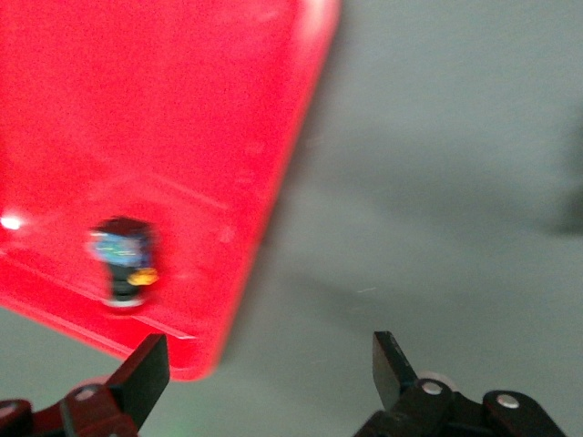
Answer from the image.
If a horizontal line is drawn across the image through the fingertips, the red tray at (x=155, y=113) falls above it.
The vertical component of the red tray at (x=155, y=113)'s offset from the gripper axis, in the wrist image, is 0.128m up.
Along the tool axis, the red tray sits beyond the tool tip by 0.082m.
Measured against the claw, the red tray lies left.
